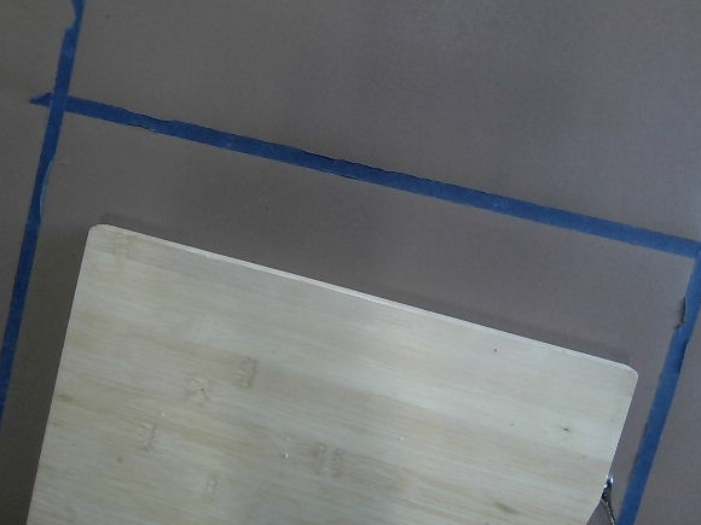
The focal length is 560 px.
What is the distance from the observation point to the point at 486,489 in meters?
0.334

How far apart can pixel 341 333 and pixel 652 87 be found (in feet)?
0.761

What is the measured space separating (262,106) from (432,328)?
0.170 metres

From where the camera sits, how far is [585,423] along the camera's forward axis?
32.9 centimetres

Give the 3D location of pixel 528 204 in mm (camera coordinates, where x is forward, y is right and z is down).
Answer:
(337, 107, -35)

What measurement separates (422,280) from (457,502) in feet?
0.441

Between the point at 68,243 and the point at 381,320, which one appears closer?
the point at 381,320

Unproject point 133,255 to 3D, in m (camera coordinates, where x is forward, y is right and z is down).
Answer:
(0.341, -0.133, -0.004)

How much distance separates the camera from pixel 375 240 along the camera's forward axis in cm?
34.3

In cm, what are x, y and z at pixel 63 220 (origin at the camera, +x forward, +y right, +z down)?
(35.6, -18.5, -2.7)

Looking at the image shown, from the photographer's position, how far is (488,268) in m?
0.340

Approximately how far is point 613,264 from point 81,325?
1.070 feet

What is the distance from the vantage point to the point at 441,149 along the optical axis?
338 mm

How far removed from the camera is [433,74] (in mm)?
336

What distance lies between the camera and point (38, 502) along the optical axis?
0.355m

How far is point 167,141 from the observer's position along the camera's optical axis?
0.349 m

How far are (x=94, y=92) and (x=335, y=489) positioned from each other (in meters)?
0.290

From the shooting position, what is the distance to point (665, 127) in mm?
329

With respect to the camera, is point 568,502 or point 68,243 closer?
point 568,502

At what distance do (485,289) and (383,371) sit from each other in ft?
0.259
